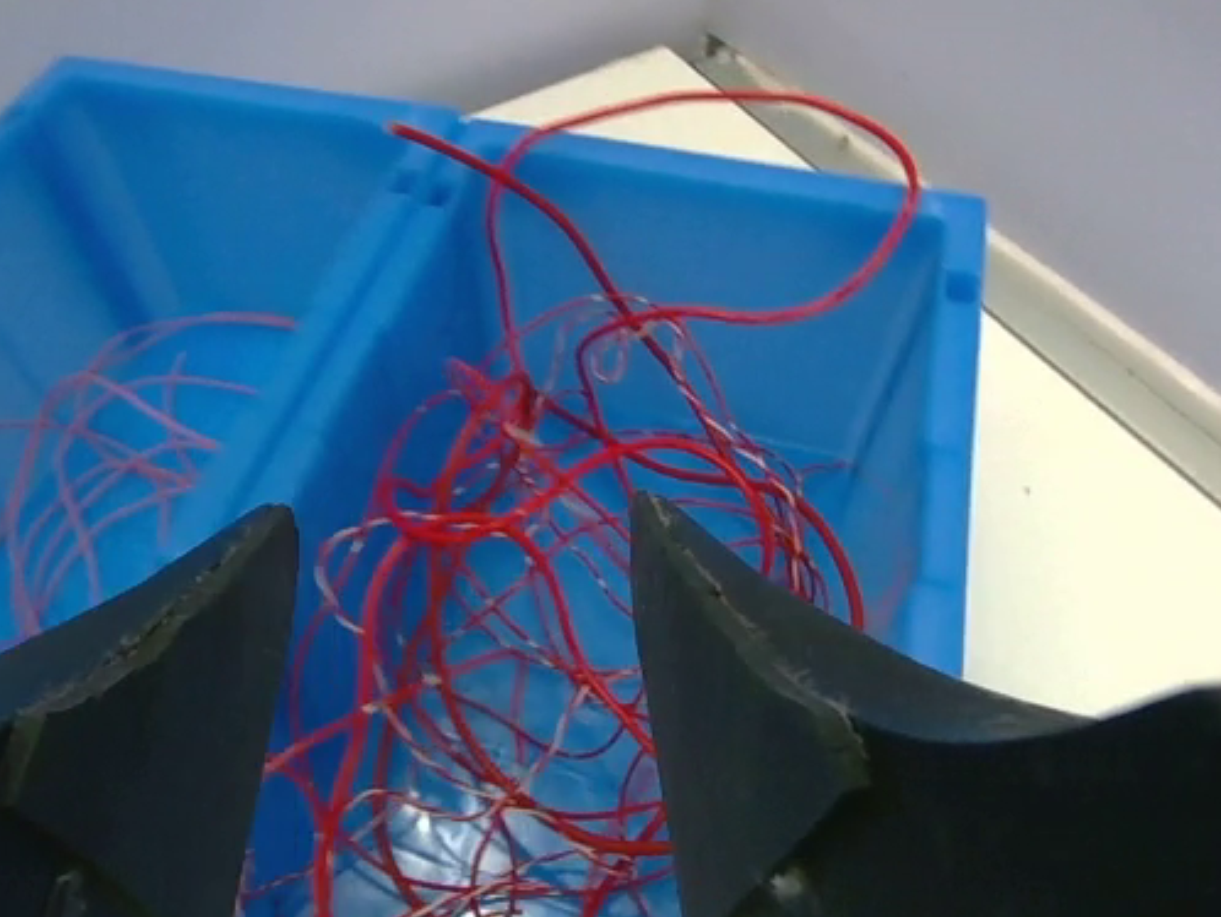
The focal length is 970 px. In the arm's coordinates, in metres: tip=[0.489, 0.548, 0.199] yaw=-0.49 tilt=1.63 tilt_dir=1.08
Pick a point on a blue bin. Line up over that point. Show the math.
Blue bin: at (133, 194)
Going straight down, the gripper lands at: (492, 859)
Error right in the image ~ -0.131 m
Error up in the image ~ 0.212 m
Image right, in the arm's axes = (cos(yaw), sin(yaw)) = (cos(-0.49), sin(-0.49)) = (0.882, -0.471)
Image up, in the arm's axes = (-sin(yaw), cos(yaw)) = (0.471, 0.882)
Move = error right * image right + error up * image up = -0.131 * (0.882, -0.471) + 0.212 * (0.471, 0.882) = (-0.016, 0.249) m
Target = tip + move = (0.489, 0.548) + (-0.016, 0.249) = (0.473, 0.797) m
Length of the move = sqrt((-0.016)**2 + 0.249**2) = 0.250 m
Lined up before moving (within 0.02 m)? 0.250 >= 0.02, so no
